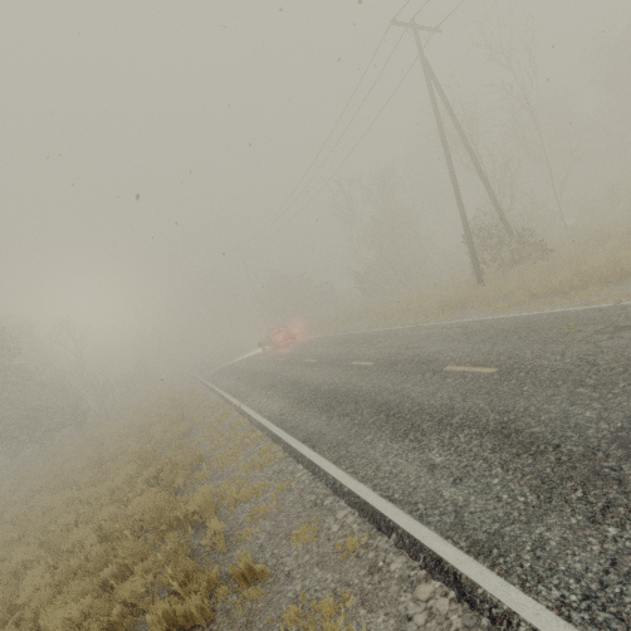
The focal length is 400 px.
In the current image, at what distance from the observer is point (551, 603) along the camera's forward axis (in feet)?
9.84

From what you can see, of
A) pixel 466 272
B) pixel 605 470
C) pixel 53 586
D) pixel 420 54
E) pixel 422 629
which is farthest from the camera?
pixel 466 272

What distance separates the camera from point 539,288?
12569 millimetres

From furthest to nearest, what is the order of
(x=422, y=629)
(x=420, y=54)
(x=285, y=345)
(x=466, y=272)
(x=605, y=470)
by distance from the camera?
(x=285, y=345)
(x=466, y=272)
(x=420, y=54)
(x=605, y=470)
(x=422, y=629)

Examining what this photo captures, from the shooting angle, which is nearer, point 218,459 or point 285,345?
point 218,459

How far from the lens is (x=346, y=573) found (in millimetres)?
4492

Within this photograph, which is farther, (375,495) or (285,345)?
(285,345)

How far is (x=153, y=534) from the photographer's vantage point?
7376 millimetres

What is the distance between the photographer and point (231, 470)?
9321mm

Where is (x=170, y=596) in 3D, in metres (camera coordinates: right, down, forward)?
(-1.92, 3.73, 5.22)

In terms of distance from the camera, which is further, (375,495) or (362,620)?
(375,495)

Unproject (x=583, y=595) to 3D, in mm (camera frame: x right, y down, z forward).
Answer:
(2049, 2141, 2945)

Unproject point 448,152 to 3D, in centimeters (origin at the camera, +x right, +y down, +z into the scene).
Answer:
(581, -708, 1778)

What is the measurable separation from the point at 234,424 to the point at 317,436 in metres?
5.78

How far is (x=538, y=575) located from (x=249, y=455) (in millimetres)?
7543

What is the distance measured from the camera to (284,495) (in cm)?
699

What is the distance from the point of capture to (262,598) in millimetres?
4685

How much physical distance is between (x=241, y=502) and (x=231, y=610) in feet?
9.11

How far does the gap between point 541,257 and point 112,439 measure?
21000mm

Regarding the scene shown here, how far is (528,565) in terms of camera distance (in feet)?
11.1

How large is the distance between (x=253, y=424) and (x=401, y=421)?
6.24 m

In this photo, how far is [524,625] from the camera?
9.72 feet
